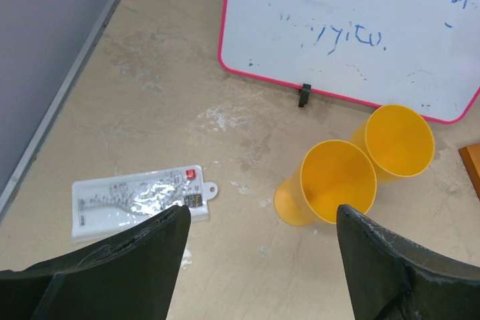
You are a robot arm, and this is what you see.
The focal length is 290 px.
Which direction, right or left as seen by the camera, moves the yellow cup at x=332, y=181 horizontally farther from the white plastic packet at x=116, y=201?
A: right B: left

A

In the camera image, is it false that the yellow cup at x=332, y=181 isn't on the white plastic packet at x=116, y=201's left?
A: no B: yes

A

